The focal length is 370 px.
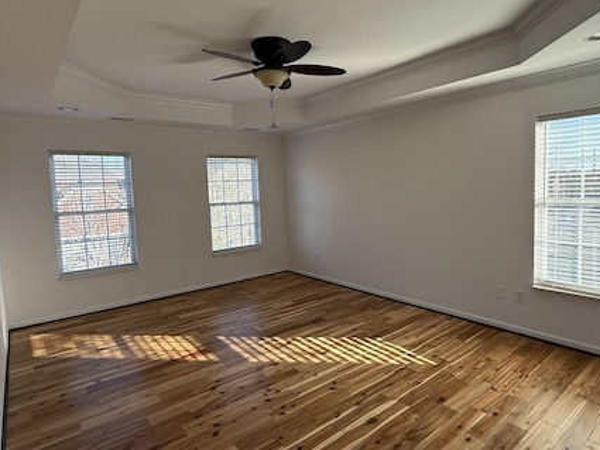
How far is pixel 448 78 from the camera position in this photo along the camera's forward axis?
3.42 m

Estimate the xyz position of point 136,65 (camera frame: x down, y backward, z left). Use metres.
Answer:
(-1.50, -3.47, 1.53)

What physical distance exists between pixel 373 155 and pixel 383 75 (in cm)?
112

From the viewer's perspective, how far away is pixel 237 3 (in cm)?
232

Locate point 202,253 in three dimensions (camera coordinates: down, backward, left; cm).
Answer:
(41, -564, 145)

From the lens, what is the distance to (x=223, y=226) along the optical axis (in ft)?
19.4

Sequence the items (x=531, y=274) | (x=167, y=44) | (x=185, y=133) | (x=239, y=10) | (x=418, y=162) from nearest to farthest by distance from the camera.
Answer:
(x=239, y=10), (x=167, y=44), (x=531, y=274), (x=418, y=162), (x=185, y=133)

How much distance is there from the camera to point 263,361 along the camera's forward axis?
10.9 ft

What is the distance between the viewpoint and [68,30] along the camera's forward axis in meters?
2.06

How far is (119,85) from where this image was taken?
4.15 m

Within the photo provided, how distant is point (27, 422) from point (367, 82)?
4.29 meters

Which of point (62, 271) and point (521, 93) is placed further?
point (62, 271)

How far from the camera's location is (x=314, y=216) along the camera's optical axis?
5.98 meters

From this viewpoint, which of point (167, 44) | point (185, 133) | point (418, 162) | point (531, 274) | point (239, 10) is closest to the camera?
point (239, 10)

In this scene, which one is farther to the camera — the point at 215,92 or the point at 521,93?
the point at 215,92

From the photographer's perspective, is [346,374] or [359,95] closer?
[346,374]

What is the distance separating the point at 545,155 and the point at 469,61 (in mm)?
1110

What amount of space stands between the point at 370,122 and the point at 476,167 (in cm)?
155

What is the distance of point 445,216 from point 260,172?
10.4 feet

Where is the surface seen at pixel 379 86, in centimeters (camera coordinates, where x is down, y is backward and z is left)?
(-155, -412, -89)

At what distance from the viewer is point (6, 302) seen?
4.23 metres

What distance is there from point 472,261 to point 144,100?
423 cm

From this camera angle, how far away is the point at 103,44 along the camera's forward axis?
295 cm
